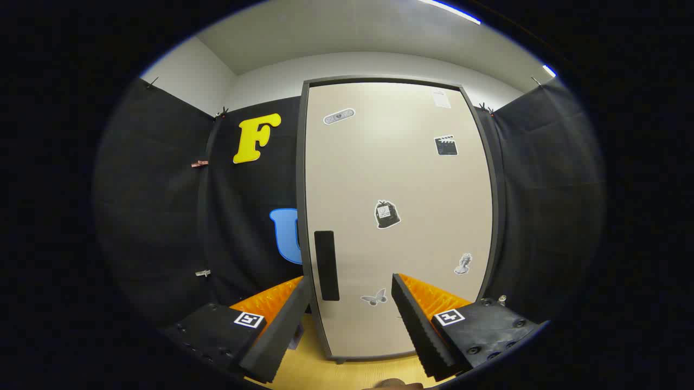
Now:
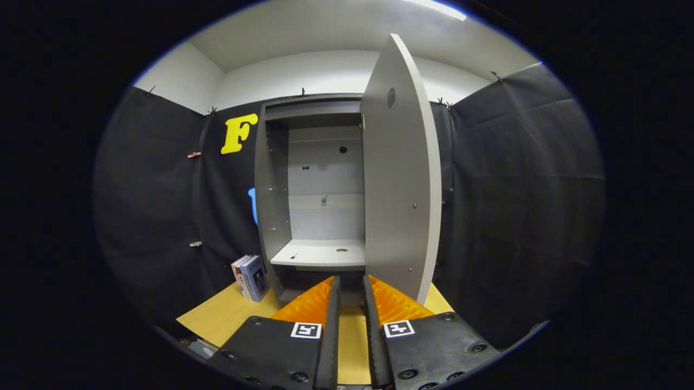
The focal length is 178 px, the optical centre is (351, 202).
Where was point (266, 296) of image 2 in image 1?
[301, 342]
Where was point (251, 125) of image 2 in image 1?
[273, 128]
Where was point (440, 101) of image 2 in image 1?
[482, 106]
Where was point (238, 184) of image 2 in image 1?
[256, 203]
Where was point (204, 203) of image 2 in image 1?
[212, 224]
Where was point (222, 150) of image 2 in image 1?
[235, 159]
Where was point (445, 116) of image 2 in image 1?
[490, 122]
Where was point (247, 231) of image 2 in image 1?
[267, 259]
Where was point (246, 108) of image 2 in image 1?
[265, 107]
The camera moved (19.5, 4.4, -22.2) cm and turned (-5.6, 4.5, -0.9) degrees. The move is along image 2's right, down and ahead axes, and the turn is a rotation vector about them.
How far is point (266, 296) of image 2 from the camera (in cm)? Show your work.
Match in image 1: (301, 342)
Lens distortion: too large to triangulate
Depth by eye ≈ 70.5 cm
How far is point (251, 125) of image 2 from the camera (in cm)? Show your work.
Match in image 1: (273, 128)
Lens distortion: too large to triangulate
Depth by eye ≈ 97.3 cm
